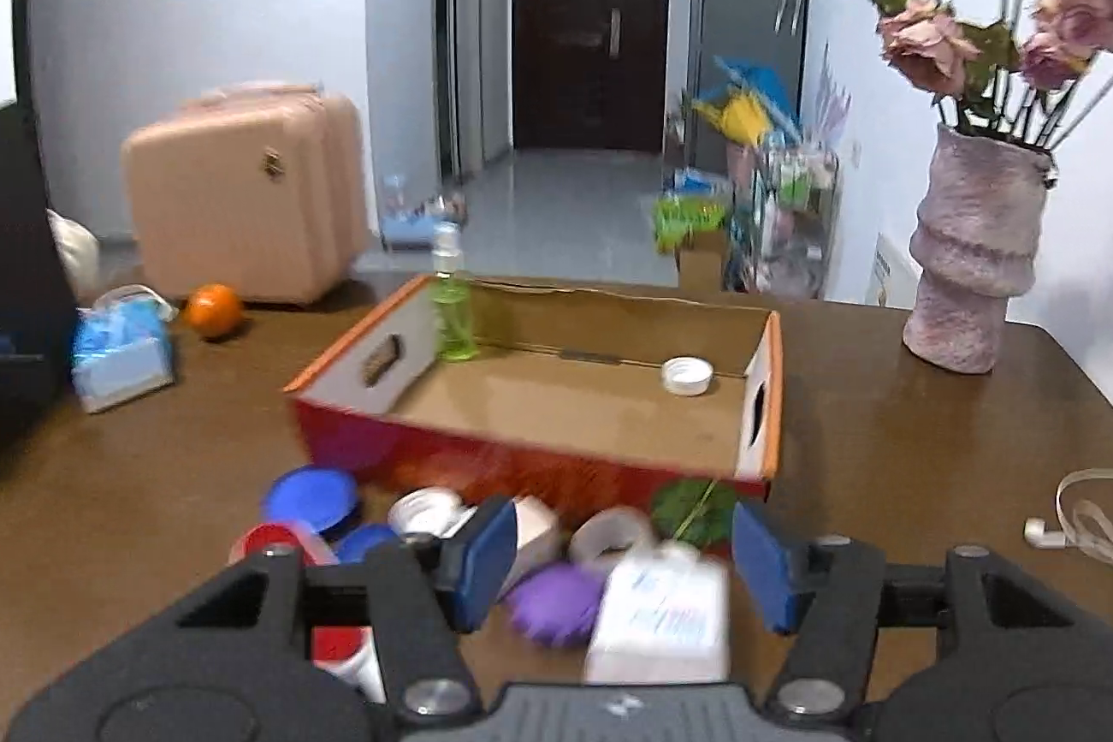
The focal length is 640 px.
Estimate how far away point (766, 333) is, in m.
0.52
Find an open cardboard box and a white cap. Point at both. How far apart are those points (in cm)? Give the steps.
Open cardboard box: at (541, 402), depth ≈ 52.4 cm
White cap: at (688, 376), depth ≈ 54.1 cm
Difference in the image plane ≈ 12.5 cm
Depth difference = 54.1 − 52.4 = 1.7 cm
Distance = √(difference in the image plane² + depth difference²) = √(12.5² + 1.7²) = 12.6 cm
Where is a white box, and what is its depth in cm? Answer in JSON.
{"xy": [665, 616], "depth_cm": 29.2}
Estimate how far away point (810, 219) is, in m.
2.10
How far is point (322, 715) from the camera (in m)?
0.05
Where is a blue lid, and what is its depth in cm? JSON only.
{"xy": [311, 498], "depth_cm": 38.9}
